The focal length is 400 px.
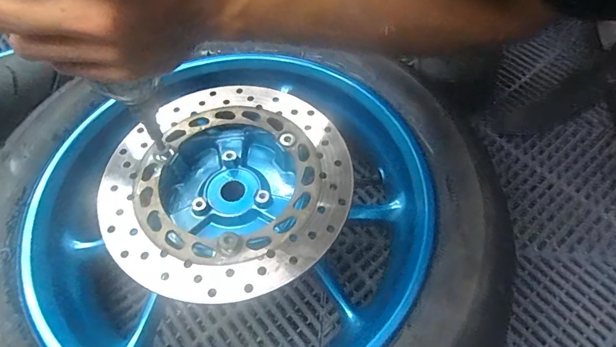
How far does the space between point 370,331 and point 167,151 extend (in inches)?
9.43

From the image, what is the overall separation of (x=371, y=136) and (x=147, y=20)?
286 mm

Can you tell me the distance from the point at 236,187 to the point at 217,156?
4.7 centimetres

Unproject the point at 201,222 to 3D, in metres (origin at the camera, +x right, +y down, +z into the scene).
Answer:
(-0.100, 0.046, 0.376)

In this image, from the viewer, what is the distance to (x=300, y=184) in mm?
362

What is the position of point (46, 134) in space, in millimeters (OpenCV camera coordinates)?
(-273, -40, 421)

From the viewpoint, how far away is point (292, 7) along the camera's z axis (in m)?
0.28

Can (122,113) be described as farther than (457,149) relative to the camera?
Yes

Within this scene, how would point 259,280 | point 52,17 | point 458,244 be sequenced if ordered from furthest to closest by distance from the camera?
point 458,244, point 259,280, point 52,17

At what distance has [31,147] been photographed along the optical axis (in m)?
0.41

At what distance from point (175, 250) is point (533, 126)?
0.46m

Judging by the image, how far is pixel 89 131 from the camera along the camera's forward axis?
0.43 meters

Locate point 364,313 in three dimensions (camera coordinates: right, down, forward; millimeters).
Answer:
(49, 121, 348)

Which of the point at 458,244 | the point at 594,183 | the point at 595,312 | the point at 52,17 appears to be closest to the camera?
the point at 52,17

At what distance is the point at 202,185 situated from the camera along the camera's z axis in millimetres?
397

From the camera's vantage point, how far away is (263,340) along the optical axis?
0.43 metres

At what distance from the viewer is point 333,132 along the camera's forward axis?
1.287 feet

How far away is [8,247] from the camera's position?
14.05 inches

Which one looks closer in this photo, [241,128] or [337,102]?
[241,128]

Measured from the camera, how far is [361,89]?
45.8 centimetres

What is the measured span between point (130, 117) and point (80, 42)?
26.1cm

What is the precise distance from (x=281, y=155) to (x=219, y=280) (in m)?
0.15

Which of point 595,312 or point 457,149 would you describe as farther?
point 595,312
